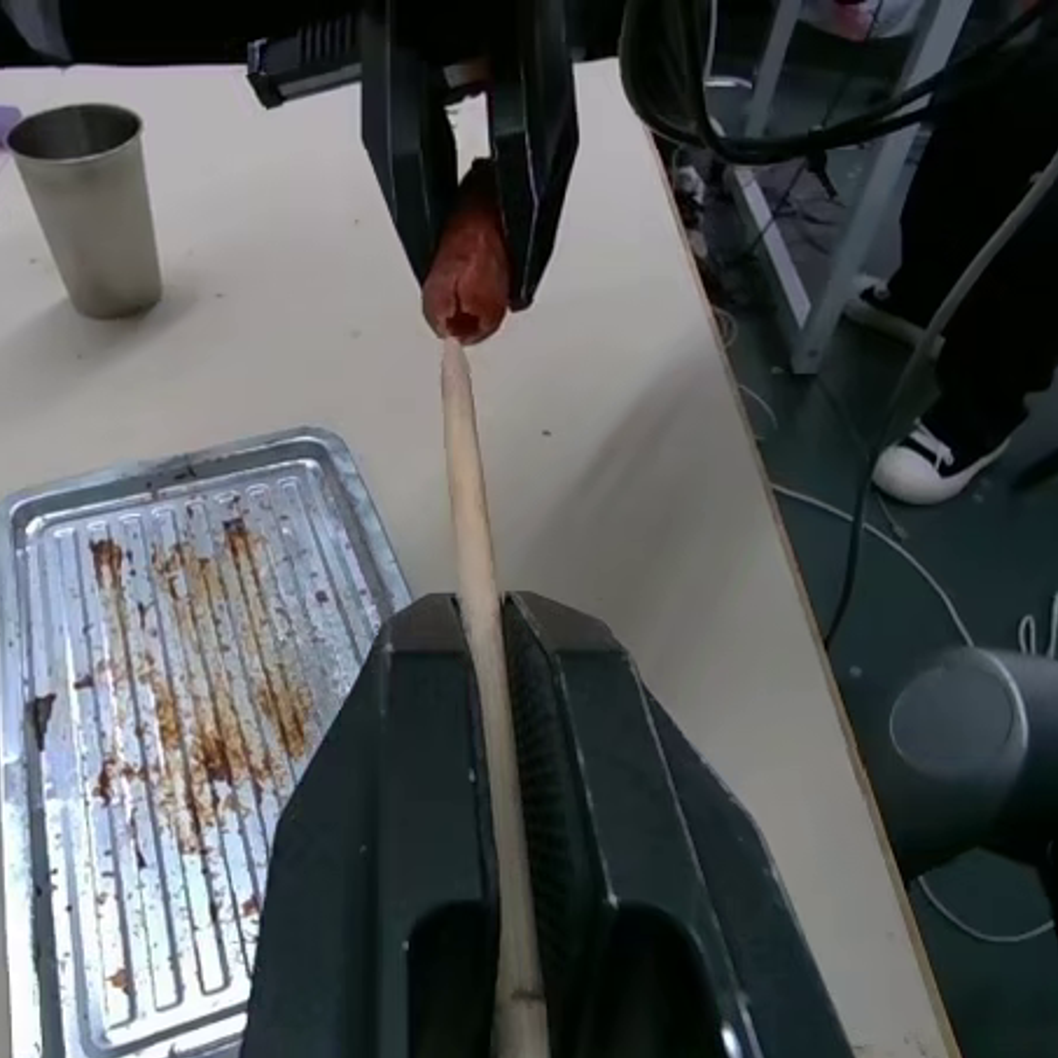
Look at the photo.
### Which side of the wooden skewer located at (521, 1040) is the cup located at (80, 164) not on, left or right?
right

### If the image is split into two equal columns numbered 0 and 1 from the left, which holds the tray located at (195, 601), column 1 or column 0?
column 0

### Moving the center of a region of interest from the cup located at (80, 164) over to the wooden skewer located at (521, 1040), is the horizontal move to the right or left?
right

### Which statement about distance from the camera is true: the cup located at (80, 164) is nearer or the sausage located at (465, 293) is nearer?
the sausage is nearer

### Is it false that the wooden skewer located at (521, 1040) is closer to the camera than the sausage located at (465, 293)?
no

